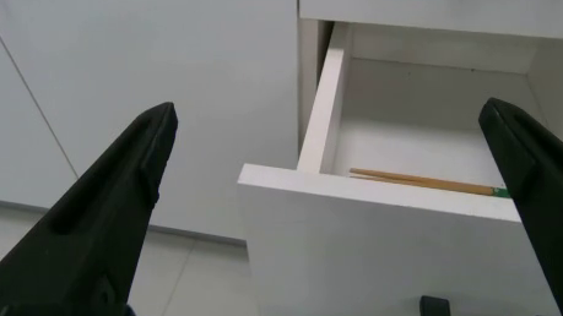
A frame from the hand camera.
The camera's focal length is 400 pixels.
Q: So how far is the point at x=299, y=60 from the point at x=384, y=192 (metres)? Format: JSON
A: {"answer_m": 0.232}
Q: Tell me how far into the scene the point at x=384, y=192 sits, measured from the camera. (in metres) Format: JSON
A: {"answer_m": 0.245}
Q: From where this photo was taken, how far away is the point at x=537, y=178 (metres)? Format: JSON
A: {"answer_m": 0.099}
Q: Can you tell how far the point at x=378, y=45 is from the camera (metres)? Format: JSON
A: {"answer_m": 0.607}
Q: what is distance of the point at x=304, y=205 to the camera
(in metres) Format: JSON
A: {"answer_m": 0.255}
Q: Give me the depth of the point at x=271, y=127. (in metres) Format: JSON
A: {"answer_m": 0.502}
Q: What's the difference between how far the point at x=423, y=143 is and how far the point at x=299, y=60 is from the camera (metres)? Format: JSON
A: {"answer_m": 0.066}
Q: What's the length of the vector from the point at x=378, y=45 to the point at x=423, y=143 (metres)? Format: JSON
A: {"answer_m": 0.191}
